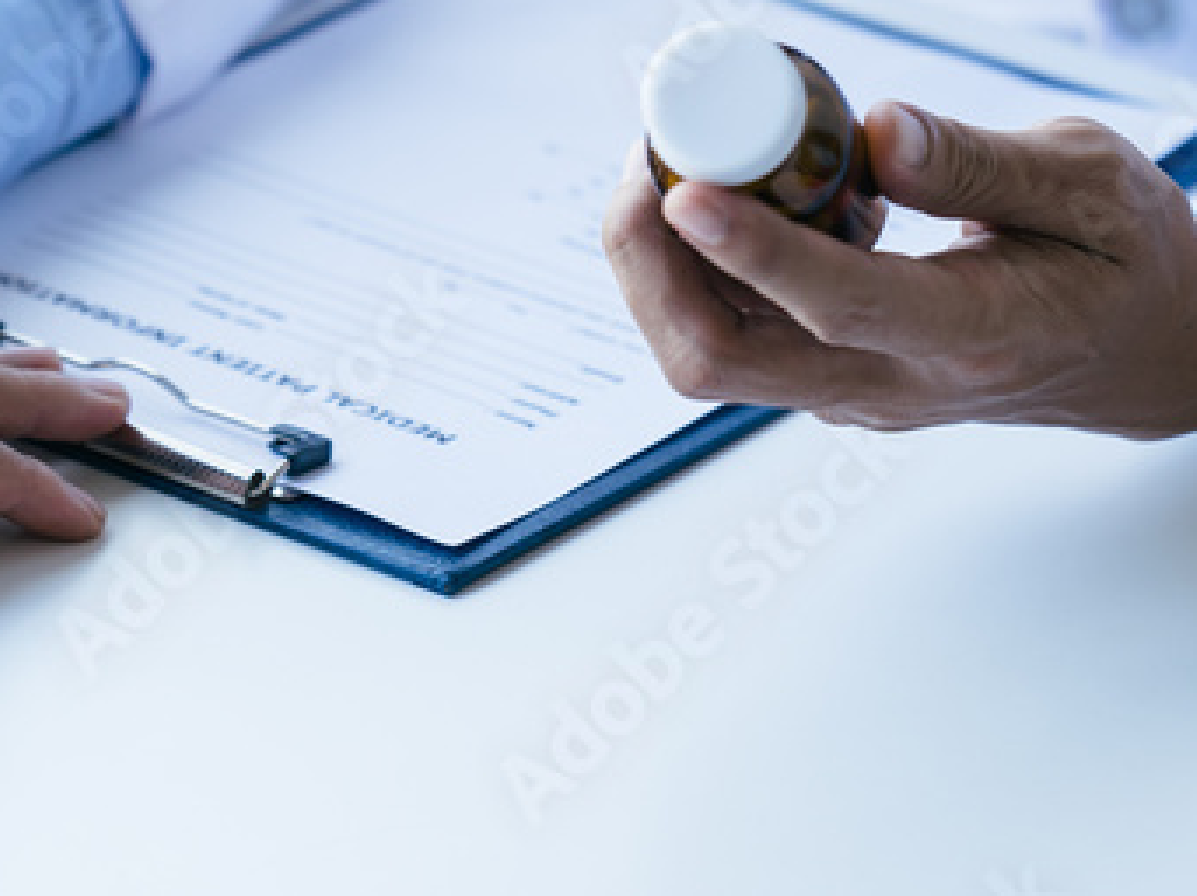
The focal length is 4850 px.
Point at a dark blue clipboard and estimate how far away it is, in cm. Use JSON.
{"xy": [656, 456], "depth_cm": 110.7}
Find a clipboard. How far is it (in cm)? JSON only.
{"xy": [274, 355], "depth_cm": 113.8}
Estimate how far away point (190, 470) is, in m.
1.09
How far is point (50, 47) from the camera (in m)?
1.22
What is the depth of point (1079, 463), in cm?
112.2
